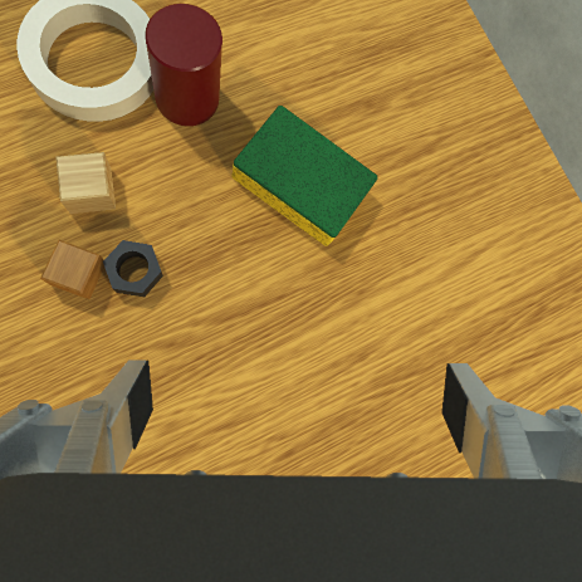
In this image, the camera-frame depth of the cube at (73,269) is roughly 0.405m.
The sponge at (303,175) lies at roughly 0.443m from the camera.
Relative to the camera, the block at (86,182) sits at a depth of 0.414m.
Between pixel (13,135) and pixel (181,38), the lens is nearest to pixel (181,38).
